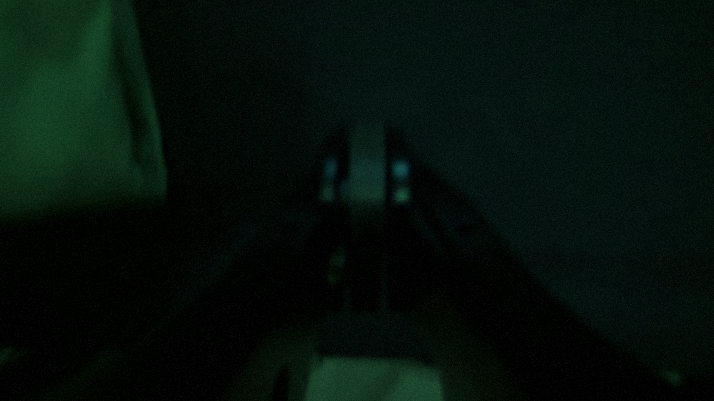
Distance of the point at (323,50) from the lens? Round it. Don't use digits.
Seven inches.

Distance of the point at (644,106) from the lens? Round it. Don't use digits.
Seven inches.

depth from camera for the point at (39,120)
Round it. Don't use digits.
Seven inches.

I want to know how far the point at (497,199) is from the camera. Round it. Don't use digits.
Seven inches.

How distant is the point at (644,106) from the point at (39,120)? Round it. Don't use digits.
Ten inches.

